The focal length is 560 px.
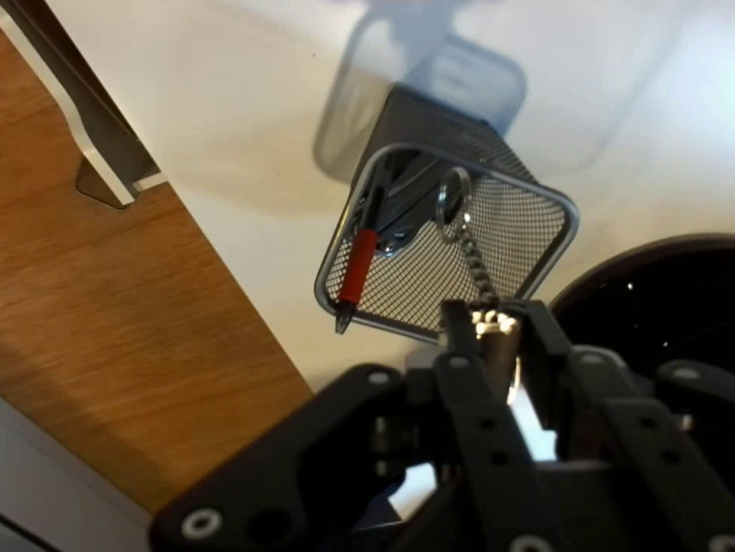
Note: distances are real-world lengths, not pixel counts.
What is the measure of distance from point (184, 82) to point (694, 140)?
0.996 feet

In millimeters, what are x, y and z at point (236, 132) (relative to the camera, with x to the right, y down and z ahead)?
(-77, -85, 336)

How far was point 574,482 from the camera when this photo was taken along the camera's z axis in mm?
91

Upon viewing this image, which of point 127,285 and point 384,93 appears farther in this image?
point 127,285

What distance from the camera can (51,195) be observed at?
126.4 centimetres

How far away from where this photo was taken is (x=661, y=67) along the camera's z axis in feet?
1.013

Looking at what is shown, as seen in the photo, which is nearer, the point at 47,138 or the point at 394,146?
the point at 394,146

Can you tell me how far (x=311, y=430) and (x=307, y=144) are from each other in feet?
0.857

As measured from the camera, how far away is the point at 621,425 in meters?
0.094

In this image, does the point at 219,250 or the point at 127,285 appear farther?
the point at 127,285

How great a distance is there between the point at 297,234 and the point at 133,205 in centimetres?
102.5

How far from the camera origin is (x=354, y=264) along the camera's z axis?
274 millimetres

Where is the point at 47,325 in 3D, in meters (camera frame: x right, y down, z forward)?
(-0.834, 0.129, 1.505)

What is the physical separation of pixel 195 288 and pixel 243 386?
0.379 metres

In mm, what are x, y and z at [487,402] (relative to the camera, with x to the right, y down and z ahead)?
(22, 24, 104)

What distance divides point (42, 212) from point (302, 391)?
81.4cm

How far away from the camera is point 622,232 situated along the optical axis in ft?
1.238

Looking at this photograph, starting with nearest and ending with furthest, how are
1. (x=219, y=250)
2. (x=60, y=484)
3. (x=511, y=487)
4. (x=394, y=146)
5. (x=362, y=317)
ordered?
1. (x=511, y=487)
2. (x=394, y=146)
3. (x=362, y=317)
4. (x=219, y=250)
5. (x=60, y=484)

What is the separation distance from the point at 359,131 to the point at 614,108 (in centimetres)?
15.0

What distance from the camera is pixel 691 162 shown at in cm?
34.5

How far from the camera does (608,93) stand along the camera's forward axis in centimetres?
31.8

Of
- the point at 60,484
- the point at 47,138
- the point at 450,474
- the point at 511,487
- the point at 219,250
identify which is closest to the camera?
the point at 511,487

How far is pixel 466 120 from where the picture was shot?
31.6cm
